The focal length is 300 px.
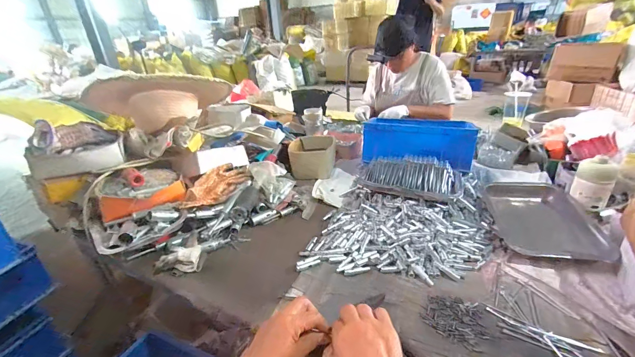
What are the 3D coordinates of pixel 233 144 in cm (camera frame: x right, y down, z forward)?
(-25.3, -10.3, 89.6)

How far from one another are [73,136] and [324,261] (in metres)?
0.631

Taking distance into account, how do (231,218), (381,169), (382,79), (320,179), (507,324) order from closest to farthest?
(507,324)
(231,218)
(381,169)
(320,179)
(382,79)

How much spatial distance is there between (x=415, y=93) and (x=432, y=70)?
0.426ft

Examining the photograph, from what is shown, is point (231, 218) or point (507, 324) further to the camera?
point (231, 218)

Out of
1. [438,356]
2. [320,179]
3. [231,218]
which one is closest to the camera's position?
[438,356]

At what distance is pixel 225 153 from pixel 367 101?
1066 millimetres

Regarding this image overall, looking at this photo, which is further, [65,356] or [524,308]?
[65,356]

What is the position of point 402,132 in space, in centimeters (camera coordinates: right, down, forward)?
(25.2, -13.7, 88.3)

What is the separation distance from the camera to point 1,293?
640 millimetres

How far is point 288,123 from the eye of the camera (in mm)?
1366

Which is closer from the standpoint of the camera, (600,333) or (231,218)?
(600,333)

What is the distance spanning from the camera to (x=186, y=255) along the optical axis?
0.597 metres

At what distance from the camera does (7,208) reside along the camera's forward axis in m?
0.891

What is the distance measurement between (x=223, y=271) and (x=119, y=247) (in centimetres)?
21.0

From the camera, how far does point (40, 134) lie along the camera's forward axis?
2.091 feet

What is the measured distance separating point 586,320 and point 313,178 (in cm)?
70.8

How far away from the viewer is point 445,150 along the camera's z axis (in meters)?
0.846

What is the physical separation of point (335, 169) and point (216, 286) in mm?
563

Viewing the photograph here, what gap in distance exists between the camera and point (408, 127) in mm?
880

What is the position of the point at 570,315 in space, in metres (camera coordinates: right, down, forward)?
(0.406, 0.221, 0.479)

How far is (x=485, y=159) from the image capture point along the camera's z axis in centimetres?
99.9

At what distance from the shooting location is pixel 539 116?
1.114 m
